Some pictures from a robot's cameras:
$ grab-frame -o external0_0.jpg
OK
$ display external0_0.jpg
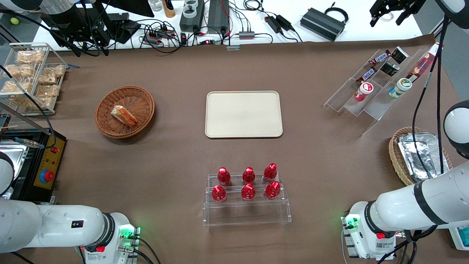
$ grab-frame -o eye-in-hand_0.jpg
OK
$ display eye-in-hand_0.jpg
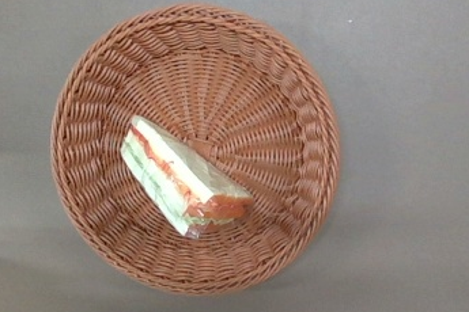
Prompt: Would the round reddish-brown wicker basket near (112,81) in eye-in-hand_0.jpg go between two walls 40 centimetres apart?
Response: yes

